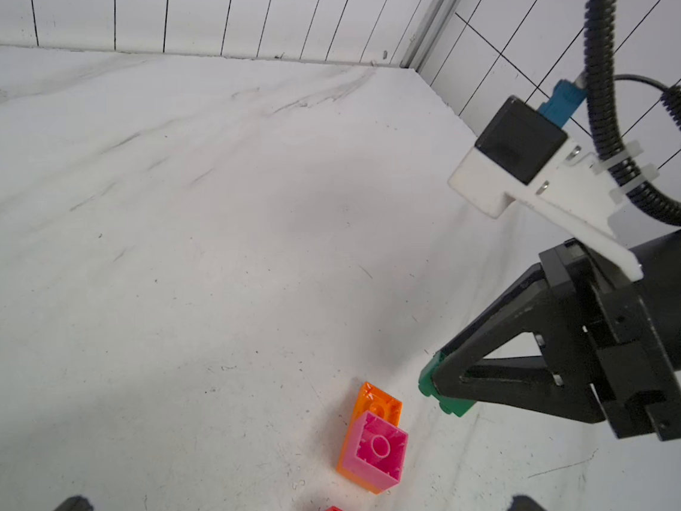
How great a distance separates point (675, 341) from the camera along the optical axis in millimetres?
184

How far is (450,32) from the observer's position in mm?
737

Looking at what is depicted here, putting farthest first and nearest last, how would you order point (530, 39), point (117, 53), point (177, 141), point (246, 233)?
1. point (530, 39)
2. point (117, 53)
3. point (177, 141)
4. point (246, 233)

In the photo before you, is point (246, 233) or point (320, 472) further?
point (246, 233)

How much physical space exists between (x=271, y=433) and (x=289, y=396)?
28 millimetres

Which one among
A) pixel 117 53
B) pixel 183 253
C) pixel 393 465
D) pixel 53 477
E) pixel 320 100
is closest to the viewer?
pixel 53 477

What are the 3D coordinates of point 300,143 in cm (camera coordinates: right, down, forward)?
(-4.6, -11.6, 46.3)

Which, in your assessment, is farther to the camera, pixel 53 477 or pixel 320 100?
pixel 320 100

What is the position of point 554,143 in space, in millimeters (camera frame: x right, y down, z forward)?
(91, -44, 189)

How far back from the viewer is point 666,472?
1.300ft

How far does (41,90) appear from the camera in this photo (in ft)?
1.115

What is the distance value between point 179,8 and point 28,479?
0.472 metres

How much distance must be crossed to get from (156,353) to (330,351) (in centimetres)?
12.8

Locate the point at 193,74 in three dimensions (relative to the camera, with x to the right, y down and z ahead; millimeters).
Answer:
(-167, -190, 454)

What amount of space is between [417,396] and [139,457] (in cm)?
20.6

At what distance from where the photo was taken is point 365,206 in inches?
17.48

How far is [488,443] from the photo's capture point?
0.325 metres

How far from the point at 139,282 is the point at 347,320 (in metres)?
0.165

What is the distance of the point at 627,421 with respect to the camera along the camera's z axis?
0.183 meters

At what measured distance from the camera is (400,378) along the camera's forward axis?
1.064 feet

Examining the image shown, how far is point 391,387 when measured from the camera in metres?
0.316

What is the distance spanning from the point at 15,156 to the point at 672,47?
0.708 meters
